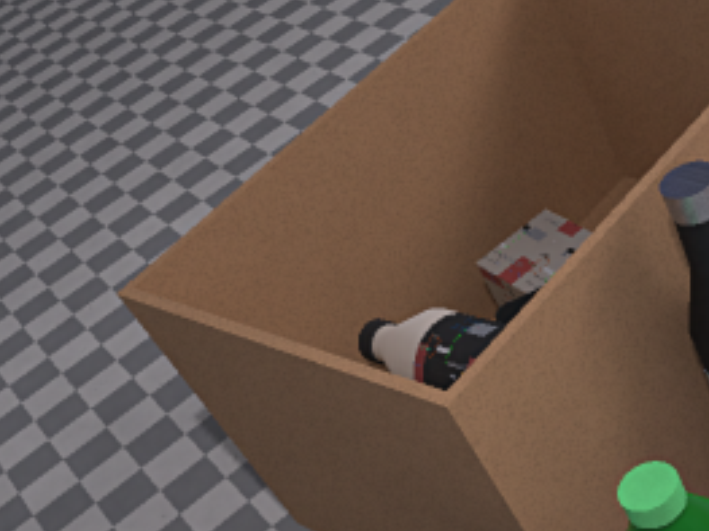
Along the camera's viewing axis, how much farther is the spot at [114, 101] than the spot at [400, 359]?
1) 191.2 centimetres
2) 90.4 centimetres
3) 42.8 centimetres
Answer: 2
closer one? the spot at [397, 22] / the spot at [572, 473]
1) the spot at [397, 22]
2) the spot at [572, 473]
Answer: 2
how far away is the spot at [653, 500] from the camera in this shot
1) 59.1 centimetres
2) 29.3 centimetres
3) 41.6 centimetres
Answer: 1
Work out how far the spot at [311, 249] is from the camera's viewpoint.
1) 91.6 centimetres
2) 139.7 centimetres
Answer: 1
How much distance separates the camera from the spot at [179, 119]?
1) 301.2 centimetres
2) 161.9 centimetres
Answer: 2
